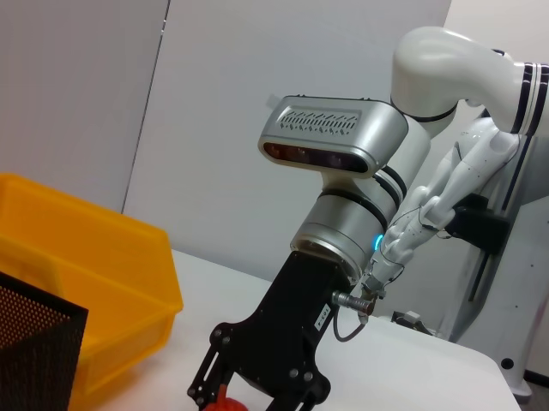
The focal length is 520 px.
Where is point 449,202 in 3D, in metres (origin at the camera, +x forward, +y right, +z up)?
(1.920, 0.662, 0.018)

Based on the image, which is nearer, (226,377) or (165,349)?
(226,377)

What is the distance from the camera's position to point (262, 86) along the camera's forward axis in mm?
785

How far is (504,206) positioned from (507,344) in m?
0.53

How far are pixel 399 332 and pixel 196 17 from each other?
546 millimetres

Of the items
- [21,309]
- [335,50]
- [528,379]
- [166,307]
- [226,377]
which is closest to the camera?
[21,309]

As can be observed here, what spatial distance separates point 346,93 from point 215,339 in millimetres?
501

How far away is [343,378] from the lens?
0.55 metres

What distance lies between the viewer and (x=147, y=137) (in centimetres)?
82.4

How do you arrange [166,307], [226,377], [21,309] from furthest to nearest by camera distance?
[166,307], [226,377], [21,309]

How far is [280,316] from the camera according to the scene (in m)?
0.37

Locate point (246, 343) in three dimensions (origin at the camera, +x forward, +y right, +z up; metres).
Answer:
(0.363, -0.015, -0.095)

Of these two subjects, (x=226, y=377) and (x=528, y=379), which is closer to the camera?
(x=226, y=377)

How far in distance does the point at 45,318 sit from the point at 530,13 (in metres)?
2.59

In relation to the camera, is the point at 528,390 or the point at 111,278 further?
the point at 528,390

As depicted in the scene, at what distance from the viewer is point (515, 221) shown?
194.8 centimetres

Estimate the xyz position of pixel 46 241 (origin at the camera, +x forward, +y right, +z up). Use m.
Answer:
(0.499, -0.210, -0.032)

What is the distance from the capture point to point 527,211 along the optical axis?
6.313 feet

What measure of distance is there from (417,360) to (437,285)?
2.09m

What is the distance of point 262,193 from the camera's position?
811 millimetres

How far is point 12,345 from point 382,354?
48.3cm

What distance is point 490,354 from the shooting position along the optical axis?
2026mm

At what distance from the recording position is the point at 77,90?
627 mm
